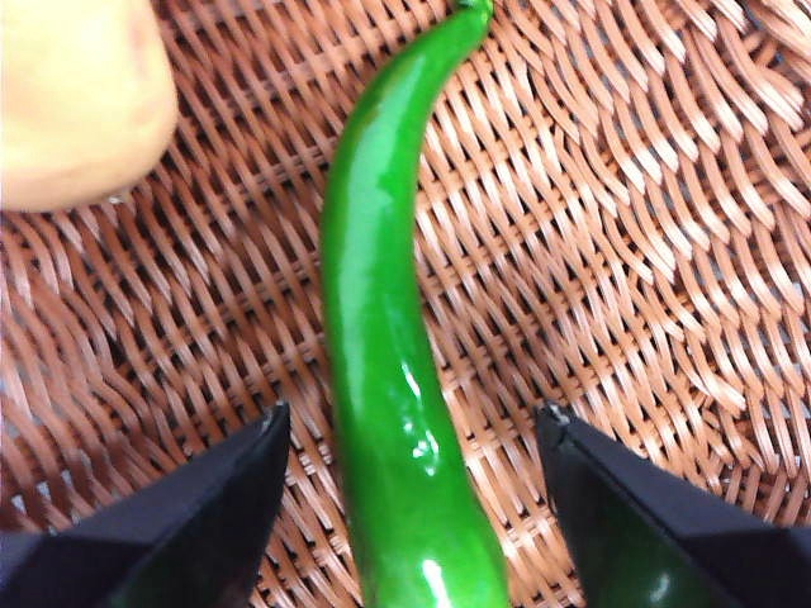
**Suppose you drive the end effector forward by 2 centimetres. Would you still come up short of the wicker basket seen at column 615, row 240?**
Yes

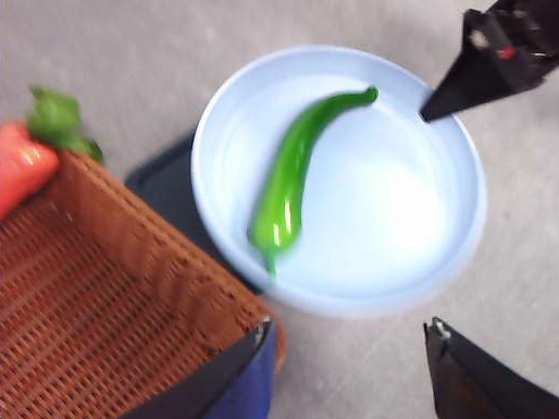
**Suppose you drive the end effector forward by 10 centimetres. Would you still come up short of the wicker basket seen at column 113, row 306?**
Yes

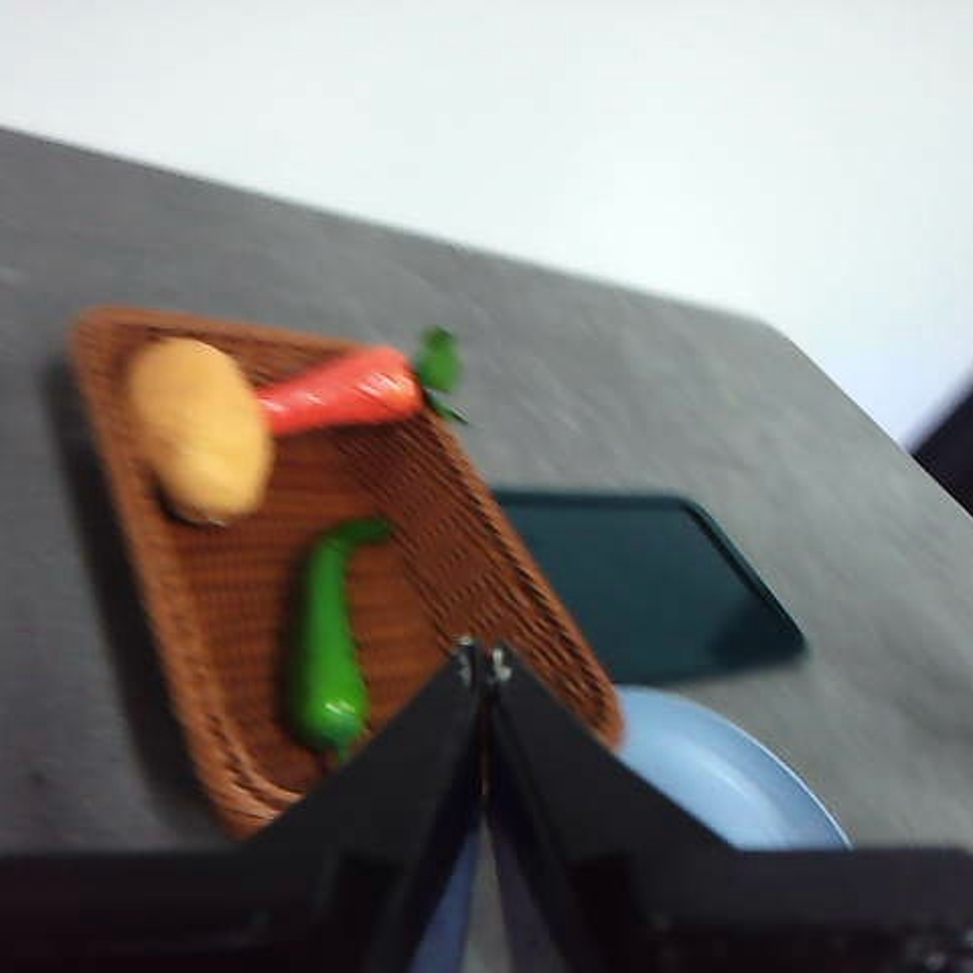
**Suppose you drive the end effector forward by 66 centimetres. Would you still come up short of the red-orange carrot seen at column 367, row 386?**
No

